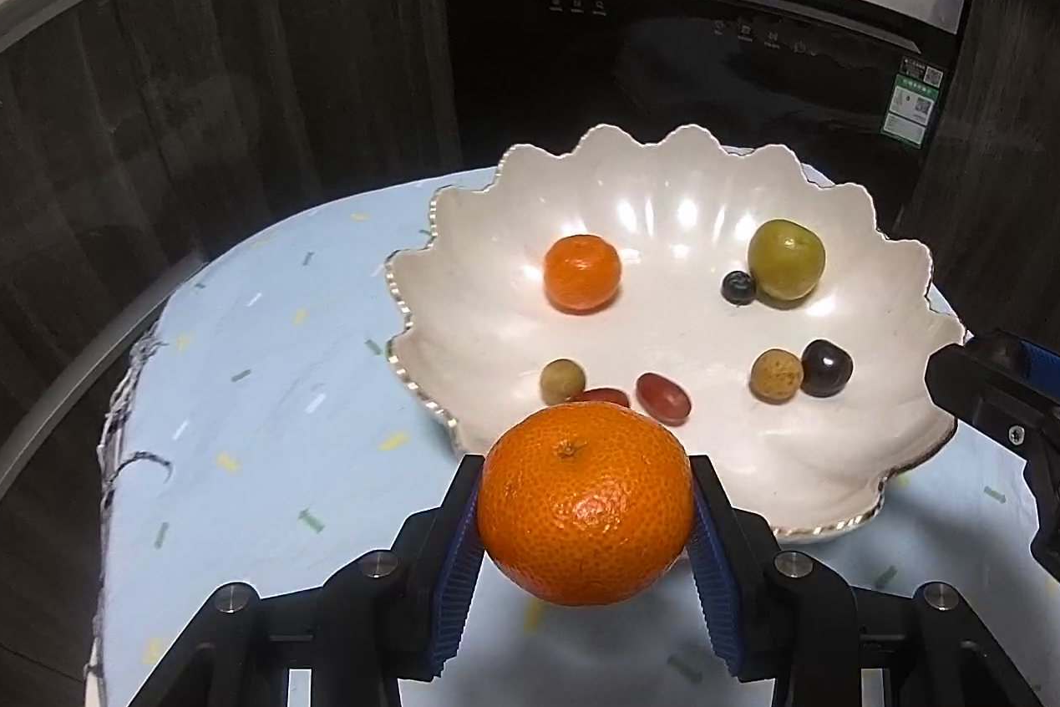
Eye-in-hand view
**Question:** Do you know how wide the small orange mandarin at (583,509) is?
**Answer:** roughly 43 millimetres

**Question:** Estimate, in the real 3D scene, the distance from the small orange mandarin at (583,509) to the green round fruit at (788,261).
**Answer:** roughly 233 millimetres

**Question:** What depth does the camera see the green round fruit at (788,261) at?
**Answer:** roughly 275 millimetres

